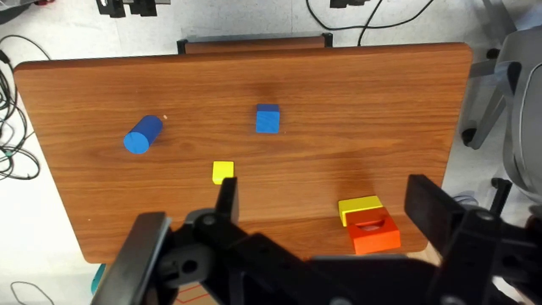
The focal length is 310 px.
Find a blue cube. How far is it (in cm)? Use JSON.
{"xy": [268, 115], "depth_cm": 38.9}
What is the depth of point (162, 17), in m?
1.046
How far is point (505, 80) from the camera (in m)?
0.735
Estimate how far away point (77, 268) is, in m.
1.545
